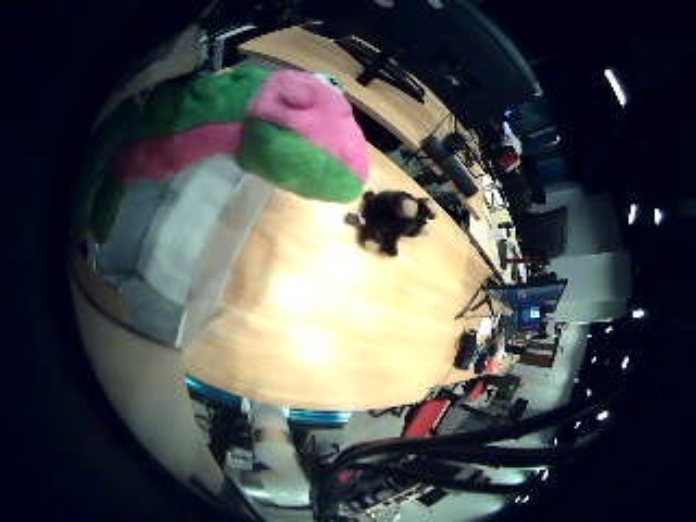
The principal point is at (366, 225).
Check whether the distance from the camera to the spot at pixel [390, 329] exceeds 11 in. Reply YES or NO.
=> YES
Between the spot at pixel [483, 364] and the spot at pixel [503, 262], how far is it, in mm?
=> 784 mm
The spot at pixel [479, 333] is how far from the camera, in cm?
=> 79.6 cm
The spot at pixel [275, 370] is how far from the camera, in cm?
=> 26.8 cm
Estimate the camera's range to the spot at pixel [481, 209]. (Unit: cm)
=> 67.4 cm
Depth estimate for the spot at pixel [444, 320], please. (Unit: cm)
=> 55.0 cm
